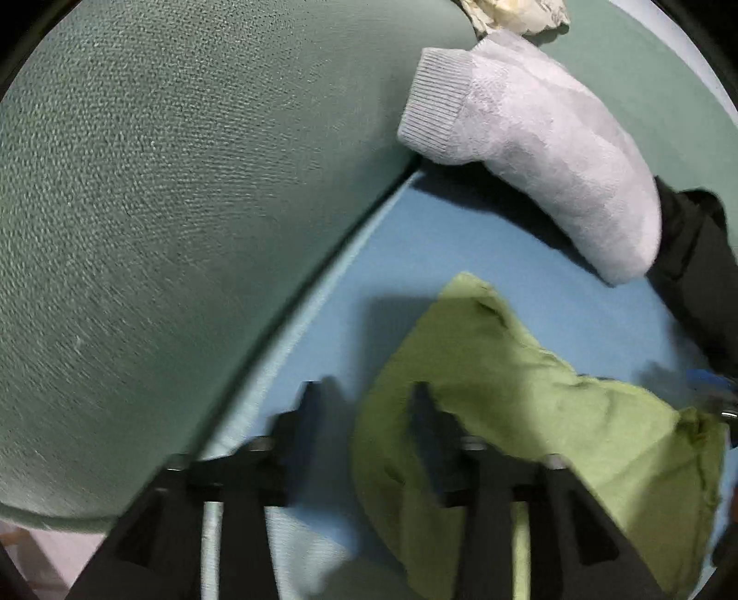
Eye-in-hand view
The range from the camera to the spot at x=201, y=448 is 5in.
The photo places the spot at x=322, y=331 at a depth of 7in.
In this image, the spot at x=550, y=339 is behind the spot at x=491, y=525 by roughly 5in.
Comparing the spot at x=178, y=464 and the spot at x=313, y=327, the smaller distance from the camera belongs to the spot at x=178, y=464.
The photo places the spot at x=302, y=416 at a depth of 4in.
